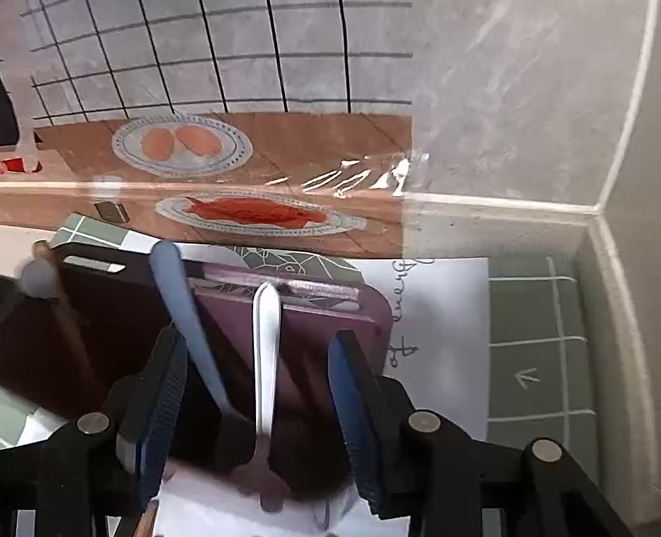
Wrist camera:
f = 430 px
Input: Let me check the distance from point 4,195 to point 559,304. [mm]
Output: 514 mm
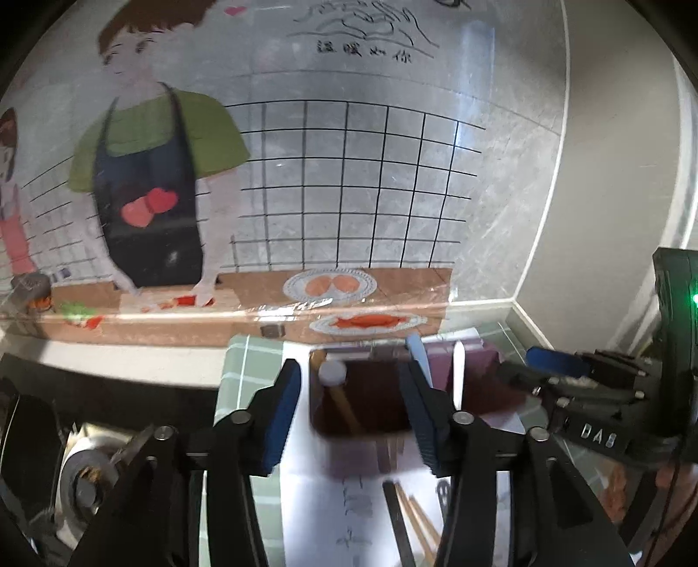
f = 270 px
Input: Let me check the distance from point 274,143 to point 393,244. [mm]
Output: 180 mm
